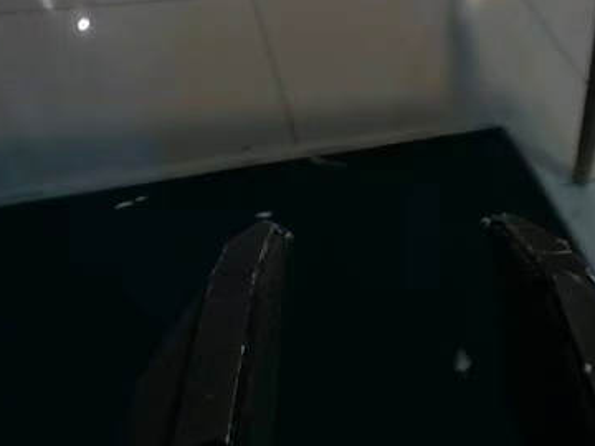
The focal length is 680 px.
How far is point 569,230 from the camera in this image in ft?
3.374

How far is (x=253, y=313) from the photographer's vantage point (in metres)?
0.085

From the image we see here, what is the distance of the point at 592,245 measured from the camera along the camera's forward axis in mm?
1014

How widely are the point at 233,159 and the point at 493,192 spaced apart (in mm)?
416

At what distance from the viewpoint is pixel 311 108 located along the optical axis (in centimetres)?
116.4

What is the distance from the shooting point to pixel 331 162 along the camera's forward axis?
3.574 feet

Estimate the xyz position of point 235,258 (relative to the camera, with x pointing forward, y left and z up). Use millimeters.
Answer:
(95, 8, -5)

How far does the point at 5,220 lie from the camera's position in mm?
1006

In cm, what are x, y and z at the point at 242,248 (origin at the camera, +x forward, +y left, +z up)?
(9.7, 0.8, -0.3)

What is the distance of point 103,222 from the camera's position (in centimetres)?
100.7

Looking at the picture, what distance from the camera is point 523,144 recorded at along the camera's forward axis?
1.130m

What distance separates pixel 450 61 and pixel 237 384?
1.253m

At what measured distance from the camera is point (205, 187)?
105.0 cm

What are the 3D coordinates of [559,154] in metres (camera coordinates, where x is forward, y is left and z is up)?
(1.120, -0.444, 0.116)
